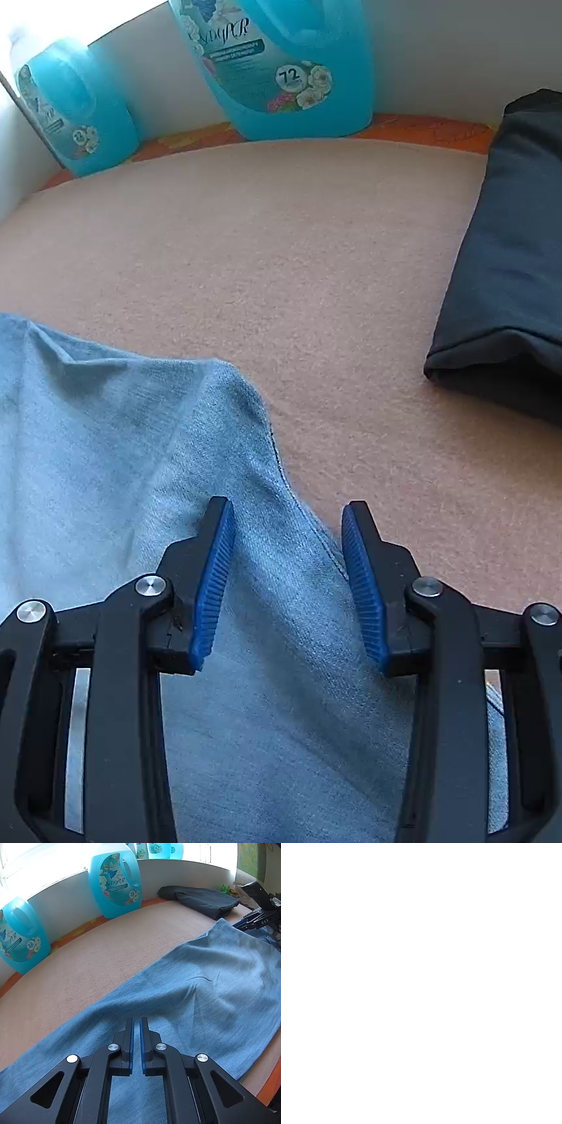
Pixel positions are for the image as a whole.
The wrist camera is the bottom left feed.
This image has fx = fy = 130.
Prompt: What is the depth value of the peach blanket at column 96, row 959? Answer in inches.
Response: 9.7 in

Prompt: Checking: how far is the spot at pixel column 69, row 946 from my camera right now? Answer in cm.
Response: 29.7 cm

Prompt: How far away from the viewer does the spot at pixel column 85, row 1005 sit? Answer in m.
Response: 0.187 m

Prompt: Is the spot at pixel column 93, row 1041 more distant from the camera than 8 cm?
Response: Yes

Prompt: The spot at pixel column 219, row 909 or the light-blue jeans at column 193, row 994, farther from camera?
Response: The spot at pixel column 219, row 909

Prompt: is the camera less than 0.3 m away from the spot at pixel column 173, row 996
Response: Yes

